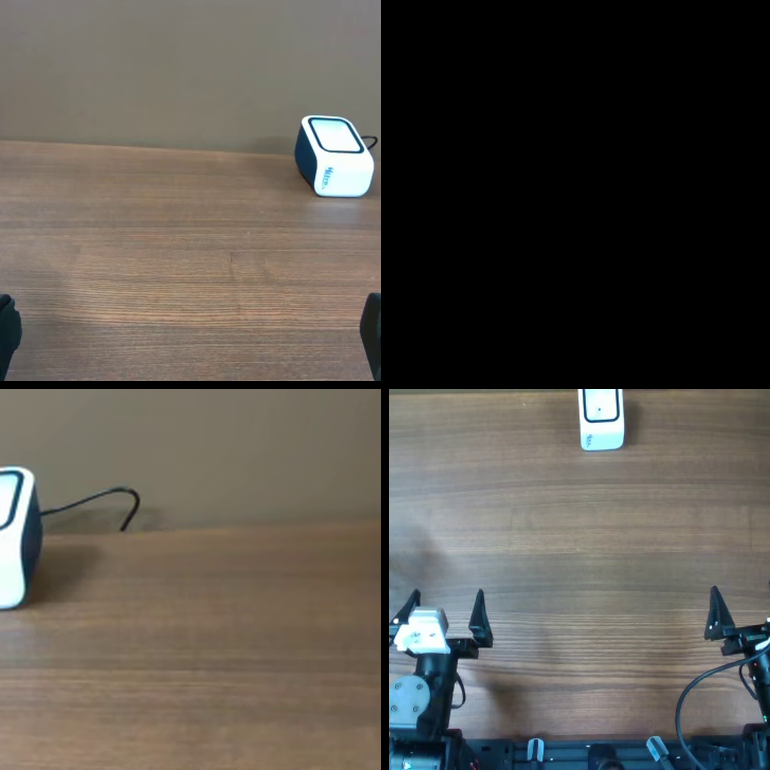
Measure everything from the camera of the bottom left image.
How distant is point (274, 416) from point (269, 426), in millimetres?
11

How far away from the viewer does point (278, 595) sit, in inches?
19.8

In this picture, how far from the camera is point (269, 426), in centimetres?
60.1

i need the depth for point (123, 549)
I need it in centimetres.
60.1

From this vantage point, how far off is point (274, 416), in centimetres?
59.5

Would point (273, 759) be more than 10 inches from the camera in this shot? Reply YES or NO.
YES

